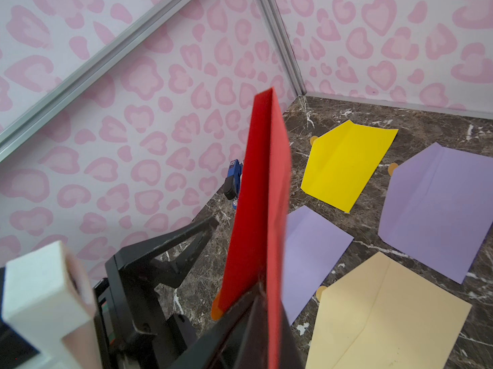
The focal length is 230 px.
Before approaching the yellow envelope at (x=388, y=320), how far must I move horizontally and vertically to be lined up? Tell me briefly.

Slide 17.9 cm right and 23.4 cm down.

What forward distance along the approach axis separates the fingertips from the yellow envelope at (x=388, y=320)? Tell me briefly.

About 15.2 cm, forward only.

